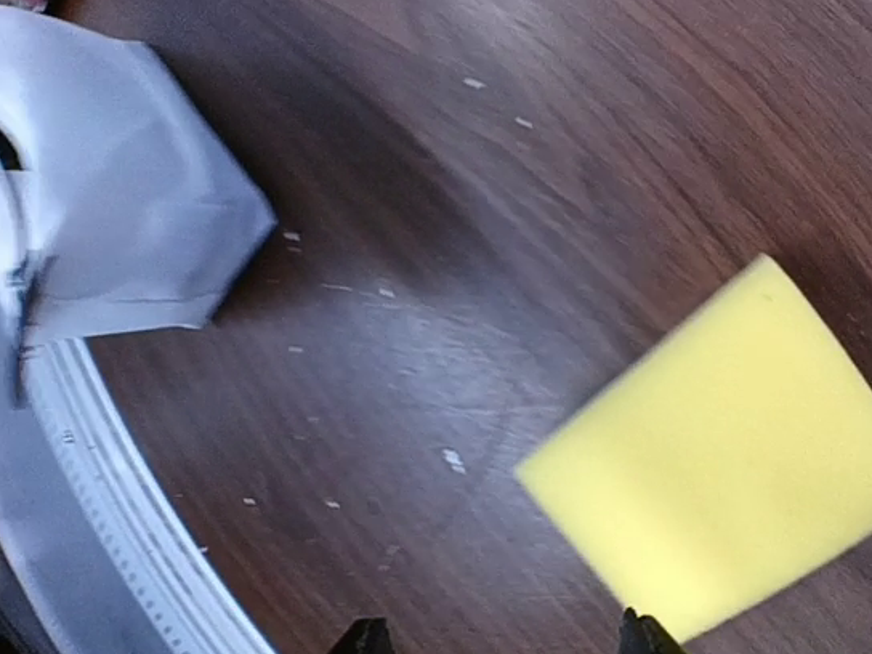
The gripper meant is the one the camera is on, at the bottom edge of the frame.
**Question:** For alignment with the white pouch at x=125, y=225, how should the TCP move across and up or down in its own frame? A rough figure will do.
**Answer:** left 11 cm / up 7 cm

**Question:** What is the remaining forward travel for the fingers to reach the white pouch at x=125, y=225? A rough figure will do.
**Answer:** 8 cm

